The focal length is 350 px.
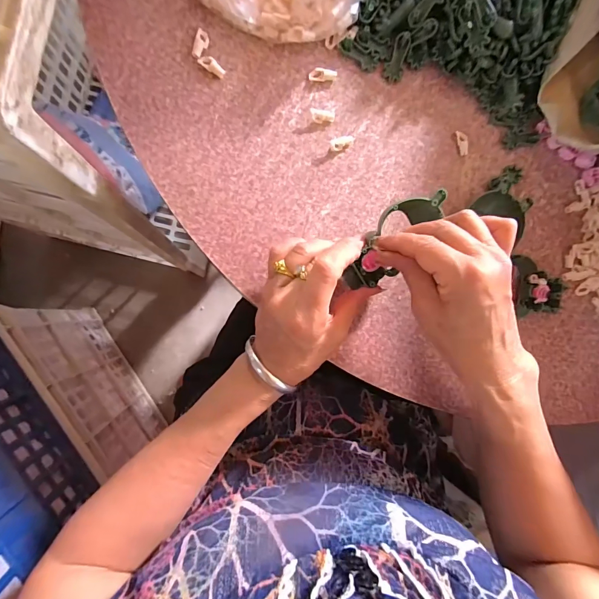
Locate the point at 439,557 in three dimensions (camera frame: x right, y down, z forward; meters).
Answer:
(0.087, 0.161, 0.222)

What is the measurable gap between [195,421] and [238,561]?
110 millimetres

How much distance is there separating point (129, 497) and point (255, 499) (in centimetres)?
10.7

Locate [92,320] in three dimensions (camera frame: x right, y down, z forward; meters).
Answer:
(-0.557, 0.056, 0.953)

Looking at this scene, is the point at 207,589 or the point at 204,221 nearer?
the point at 207,589

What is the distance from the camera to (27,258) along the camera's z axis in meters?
0.94

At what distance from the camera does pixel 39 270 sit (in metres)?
0.94

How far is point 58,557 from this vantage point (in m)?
0.27

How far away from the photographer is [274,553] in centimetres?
21.9

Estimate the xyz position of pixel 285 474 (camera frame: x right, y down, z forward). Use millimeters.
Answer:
(-11, 147, 299)

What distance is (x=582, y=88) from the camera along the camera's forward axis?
0.35 m

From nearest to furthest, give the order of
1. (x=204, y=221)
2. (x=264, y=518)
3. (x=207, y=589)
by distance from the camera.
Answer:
(x=207, y=589)
(x=264, y=518)
(x=204, y=221)

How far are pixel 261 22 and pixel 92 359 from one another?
797 millimetres

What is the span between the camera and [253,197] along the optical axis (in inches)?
12.53

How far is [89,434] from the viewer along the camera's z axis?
63.5 cm

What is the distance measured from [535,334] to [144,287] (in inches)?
36.99

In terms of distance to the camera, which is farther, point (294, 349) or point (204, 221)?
point (204, 221)

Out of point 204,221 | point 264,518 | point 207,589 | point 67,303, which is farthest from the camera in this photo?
point 67,303

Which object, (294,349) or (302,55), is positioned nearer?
(294,349)

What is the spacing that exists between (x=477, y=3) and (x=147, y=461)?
19.09 inches

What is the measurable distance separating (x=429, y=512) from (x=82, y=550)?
266mm

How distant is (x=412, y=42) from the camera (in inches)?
13.10

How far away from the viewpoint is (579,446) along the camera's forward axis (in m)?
0.53
